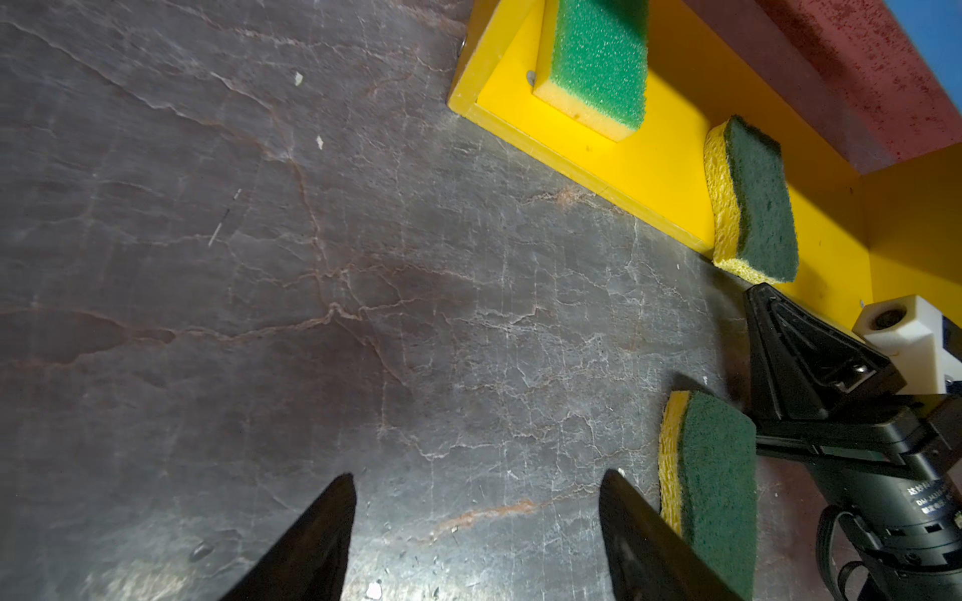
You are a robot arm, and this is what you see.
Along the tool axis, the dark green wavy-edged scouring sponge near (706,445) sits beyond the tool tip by 8.3 centimeters.
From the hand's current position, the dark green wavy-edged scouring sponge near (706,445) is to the right.
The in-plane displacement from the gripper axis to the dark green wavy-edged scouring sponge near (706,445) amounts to 13.9 centimeters right and 7.9 centimeters down.
